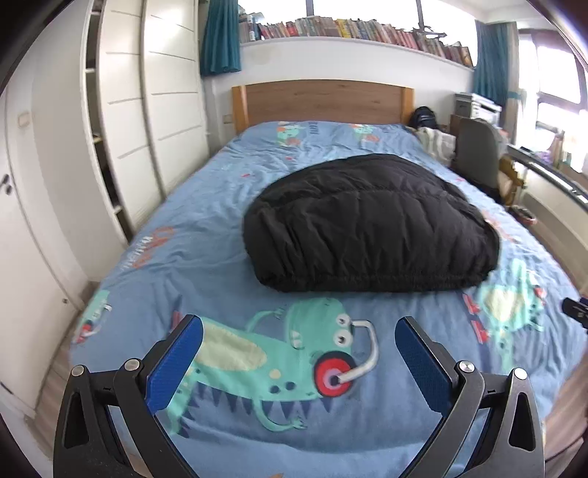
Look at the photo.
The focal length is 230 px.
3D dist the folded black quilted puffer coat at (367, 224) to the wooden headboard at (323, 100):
171.0 cm.
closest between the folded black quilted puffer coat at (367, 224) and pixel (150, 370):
Pixel (150, 370).
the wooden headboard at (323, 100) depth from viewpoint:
155.5 cm.
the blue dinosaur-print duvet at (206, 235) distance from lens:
55.1 cm.
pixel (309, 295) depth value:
37.8 cm.
